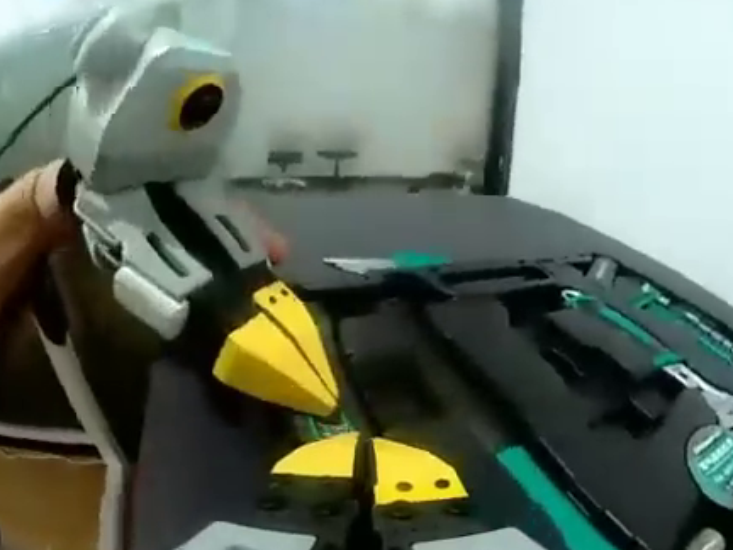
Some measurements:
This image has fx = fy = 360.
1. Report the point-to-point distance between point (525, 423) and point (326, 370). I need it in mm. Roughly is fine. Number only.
86
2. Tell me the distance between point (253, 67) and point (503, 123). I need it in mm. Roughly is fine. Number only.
596
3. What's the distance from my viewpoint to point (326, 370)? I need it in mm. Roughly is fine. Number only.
144
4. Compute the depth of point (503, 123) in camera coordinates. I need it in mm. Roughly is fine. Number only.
789
